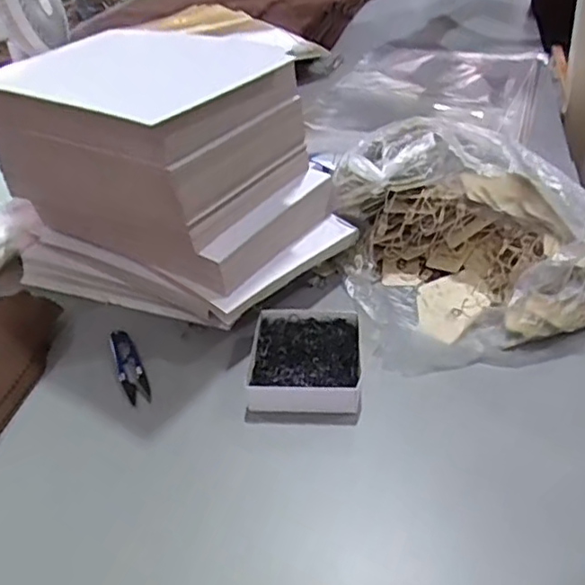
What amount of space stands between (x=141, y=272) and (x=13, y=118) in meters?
0.192

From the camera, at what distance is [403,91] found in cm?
112.4

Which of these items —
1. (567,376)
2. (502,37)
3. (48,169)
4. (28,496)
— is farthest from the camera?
(502,37)

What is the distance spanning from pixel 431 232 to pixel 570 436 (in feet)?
0.834

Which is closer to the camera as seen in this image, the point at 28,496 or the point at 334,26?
the point at 28,496

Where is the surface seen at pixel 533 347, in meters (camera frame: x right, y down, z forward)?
(0.224, 0.051, 0.606)

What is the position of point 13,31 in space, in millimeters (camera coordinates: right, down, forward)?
(-434, -404, 994)

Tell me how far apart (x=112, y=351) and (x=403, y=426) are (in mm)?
288

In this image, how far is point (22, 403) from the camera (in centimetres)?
59.5

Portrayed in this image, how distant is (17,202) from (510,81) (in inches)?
41.46

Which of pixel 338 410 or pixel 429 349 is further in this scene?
pixel 429 349

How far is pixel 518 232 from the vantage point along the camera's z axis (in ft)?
2.176

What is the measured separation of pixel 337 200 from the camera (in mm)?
725

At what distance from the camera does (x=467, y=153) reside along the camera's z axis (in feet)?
2.201

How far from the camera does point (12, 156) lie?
26.56 inches

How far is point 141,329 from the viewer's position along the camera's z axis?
65.9cm

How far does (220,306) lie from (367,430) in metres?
0.175

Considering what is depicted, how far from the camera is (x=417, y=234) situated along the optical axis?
70.2 cm

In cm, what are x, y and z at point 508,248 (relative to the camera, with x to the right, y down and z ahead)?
(22.1, -4.5, 66.6)

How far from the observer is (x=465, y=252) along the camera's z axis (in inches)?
27.05

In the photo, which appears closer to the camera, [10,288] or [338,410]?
[338,410]

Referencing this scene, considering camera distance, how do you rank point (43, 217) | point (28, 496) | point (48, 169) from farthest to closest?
point (43, 217), point (48, 169), point (28, 496)

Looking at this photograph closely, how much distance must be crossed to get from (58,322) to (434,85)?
35.02 inches
